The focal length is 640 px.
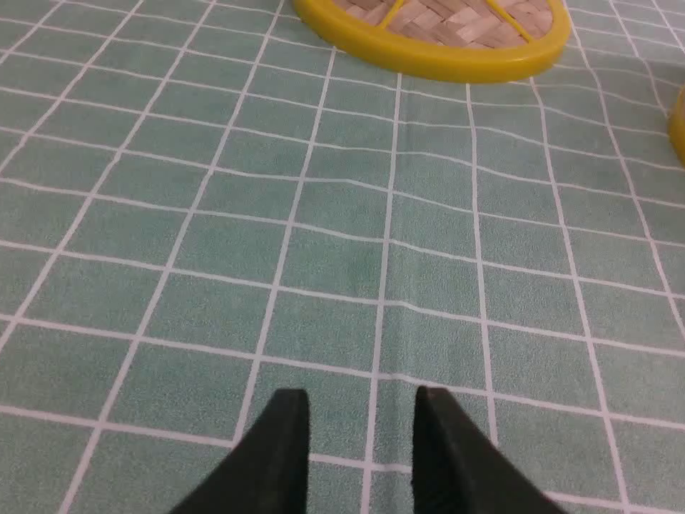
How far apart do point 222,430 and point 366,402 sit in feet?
0.180

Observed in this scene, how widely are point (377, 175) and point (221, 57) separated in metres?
0.138

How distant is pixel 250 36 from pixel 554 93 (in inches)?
8.26

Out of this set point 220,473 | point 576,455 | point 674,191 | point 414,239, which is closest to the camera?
point 220,473

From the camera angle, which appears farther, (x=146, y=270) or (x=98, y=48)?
(x=98, y=48)

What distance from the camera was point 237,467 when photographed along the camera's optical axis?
8.6 centimetres

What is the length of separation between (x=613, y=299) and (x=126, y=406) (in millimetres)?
224

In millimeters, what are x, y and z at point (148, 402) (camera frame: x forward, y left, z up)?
(230, 69, -52)

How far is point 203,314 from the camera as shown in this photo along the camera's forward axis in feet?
0.858

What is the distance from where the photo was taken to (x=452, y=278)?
301 mm

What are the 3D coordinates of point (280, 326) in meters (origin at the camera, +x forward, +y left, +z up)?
(0.264, 0.026, -0.029)

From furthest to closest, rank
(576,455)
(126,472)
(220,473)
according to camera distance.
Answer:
(576,455) > (126,472) > (220,473)

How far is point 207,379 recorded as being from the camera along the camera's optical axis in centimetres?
24.1

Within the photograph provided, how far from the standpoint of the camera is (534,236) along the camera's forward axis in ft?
1.093

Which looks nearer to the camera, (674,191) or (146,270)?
(146,270)

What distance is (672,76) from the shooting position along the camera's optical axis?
501 mm

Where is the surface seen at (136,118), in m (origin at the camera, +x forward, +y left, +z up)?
(0.349, 0.111, 0.074)

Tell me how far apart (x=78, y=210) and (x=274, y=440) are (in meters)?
0.233

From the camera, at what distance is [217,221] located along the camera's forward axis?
11.86 inches

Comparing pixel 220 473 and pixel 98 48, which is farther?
pixel 98 48

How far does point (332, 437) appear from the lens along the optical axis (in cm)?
23.2

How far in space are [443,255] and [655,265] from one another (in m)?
0.114

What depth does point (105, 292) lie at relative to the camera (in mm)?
262
